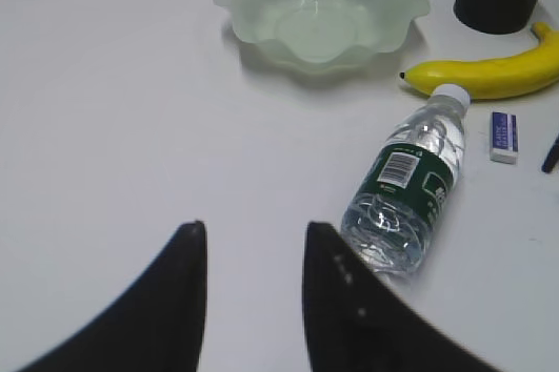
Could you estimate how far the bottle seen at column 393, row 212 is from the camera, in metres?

Roughly 0.344 m from the viewpoint.

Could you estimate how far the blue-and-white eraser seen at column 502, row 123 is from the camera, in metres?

Roughly 0.452 m from the viewpoint.

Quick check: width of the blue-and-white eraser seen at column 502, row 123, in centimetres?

That'd be about 2.2 cm.

